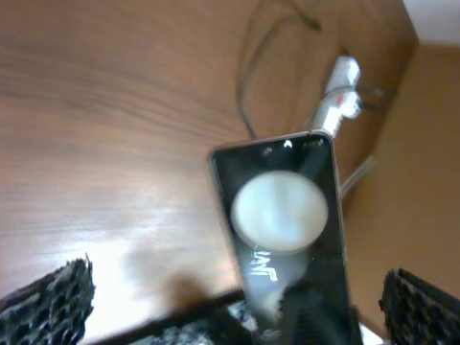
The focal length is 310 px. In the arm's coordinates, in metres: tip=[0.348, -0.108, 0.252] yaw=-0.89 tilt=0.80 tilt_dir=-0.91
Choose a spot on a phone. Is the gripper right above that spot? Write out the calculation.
Phone: pixel (306, 271)
Going straight down, the gripper lands at: (15, 111)
Error right in the image ≈ 0.100 m
Error up in the image ≈ -0.088 m
Image right, in the arm's axes = (cos(yaw), sin(yaw)) = (cos(-0.89), sin(-0.89)) = (0.629, -0.777)
Image up, in the arm's axes = (-sin(yaw), cos(yaw)) = (0.777, 0.629)
Move = error right · image right + error up · image up = 0.100 · (0.629, -0.777) + (-0.088) · (0.777, 0.629) = (-0.005, -0.133) m
Goal = tip + move = (0.348, -0.108) + (-0.005, -0.133) = (0.343, -0.241) m
Distance to move = √((-0.005)² + (-0.133)²) = 0.133 m
Lined up (within 0.02 m)? 0.133 ≥ 0.02, so no
